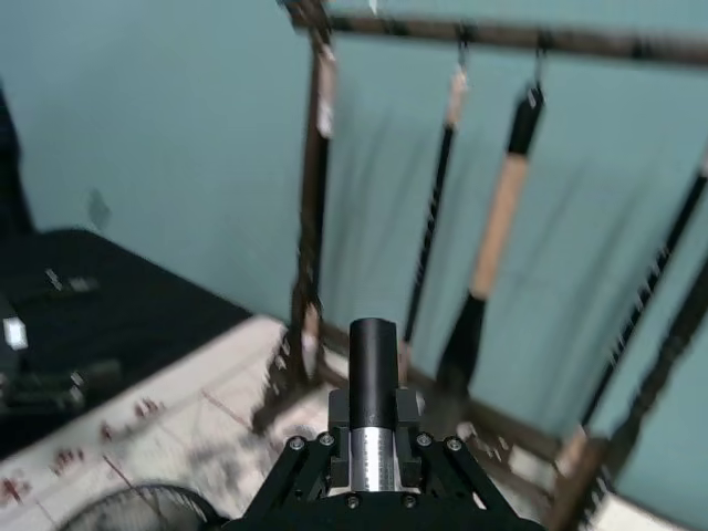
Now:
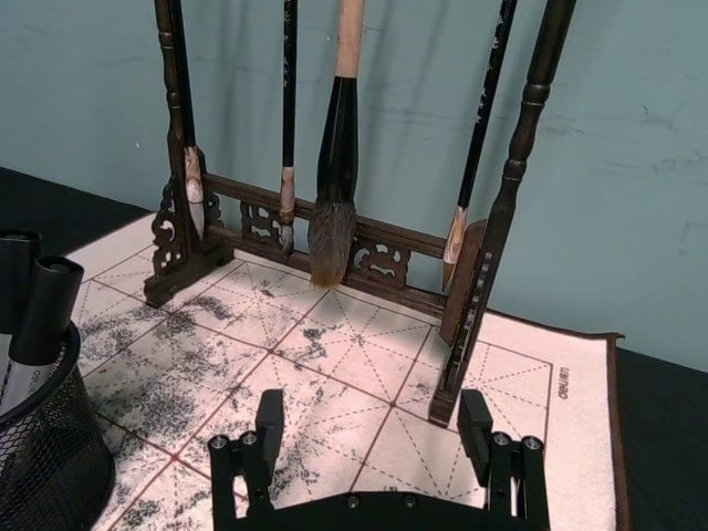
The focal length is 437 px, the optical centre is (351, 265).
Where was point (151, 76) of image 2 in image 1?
[274, 204]
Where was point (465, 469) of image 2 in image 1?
out of view
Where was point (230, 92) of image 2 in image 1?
[345, 230]
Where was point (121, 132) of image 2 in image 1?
[239, 244]
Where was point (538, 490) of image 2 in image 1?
on the gripper
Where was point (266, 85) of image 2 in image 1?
[380, 230]
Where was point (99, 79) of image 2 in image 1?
[227, 199]
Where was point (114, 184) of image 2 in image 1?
[225, 285]
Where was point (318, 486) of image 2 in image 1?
out of view
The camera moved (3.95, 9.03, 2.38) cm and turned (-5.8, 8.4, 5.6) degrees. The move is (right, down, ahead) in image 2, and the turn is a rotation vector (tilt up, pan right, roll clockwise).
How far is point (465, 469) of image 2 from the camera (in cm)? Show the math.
Same point in image 1: out of view, so can't triangulate
Depth ≈ 26.0 cm
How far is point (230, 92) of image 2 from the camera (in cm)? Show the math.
Same point in image 1: (345, 230)
Lens distortion: small
Without the rotation = (345, 230) rotated by (5.8, -8.4, -5.6) degrees = (274, 188)
Parallax in y = 188 − 92 = 96 px
Pixels from centre = 188 − 265 = -77 px
Depth = (focal length × move down − pixels from centre × move ahead) ÷ parallax = (437 × 9.03 − (-77) × 2.38) ÷ 96 = (3946.11 − (-183.26)) ÷ 96 = 4129.37 ÷ 96 = 43.0 cm
